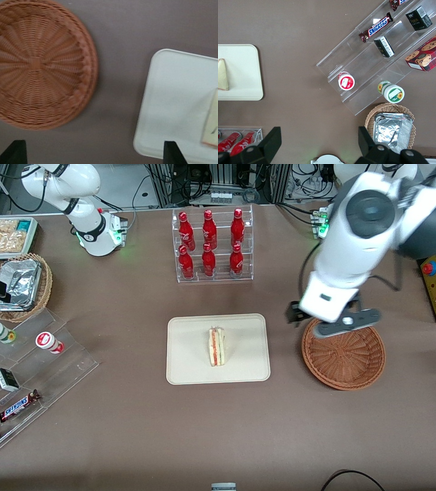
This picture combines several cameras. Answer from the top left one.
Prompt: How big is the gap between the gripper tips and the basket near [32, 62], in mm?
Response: 425

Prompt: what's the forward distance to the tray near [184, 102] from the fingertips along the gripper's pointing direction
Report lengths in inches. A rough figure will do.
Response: 15

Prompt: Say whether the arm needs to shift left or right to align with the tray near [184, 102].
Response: right

